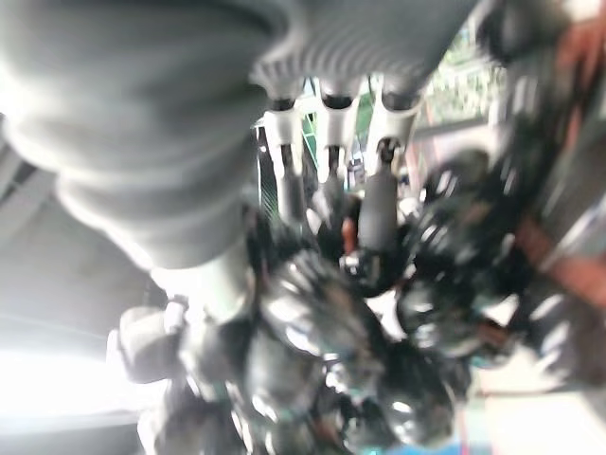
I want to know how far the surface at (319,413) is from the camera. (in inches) That's 4.1 inches.
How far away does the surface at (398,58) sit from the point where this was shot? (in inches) It's about 2.8 inches away.
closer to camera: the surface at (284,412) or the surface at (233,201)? The surface at (233,201), by the look of it.
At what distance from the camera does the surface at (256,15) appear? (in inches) Approximately 2.0 inches.
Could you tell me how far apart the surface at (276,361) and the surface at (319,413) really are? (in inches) I'd say 1.1 inches.
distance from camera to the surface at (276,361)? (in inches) Roughly 3.8 inches from the viewpoint.
